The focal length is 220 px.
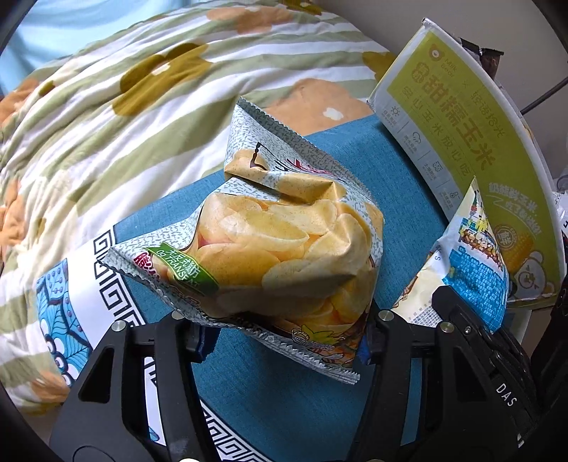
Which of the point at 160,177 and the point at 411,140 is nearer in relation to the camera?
the point at 411,140

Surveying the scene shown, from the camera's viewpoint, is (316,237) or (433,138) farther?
(433,138)

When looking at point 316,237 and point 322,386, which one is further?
point 322,386

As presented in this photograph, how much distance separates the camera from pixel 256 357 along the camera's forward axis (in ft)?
0.416

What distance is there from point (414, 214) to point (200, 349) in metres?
0.205

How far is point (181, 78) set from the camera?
37.8 centimetres

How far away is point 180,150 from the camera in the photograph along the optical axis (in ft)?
1.107

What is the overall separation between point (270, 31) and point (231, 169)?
0.725 metres

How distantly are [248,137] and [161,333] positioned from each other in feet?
0.294

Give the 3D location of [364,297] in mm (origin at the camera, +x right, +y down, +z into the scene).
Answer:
(30, 30, 73)

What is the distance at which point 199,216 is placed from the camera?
7.7cm

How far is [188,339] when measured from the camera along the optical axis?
0.226 ft

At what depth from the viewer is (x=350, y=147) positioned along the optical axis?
0.195 meters

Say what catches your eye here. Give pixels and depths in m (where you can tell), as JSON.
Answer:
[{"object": "teal cloth", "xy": [269, 408]}, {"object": "striped floral quilt", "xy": [106, 135], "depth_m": 0.324}, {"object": "grey-patterned chip bag", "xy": [291, 242], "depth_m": 0.067}]

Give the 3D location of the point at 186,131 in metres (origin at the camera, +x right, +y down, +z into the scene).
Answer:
(-0.175, -0.156, 0.346)

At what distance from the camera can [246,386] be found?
11.7 centimetres

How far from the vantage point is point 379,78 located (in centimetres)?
54.7

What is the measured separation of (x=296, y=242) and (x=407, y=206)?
6.64 inches
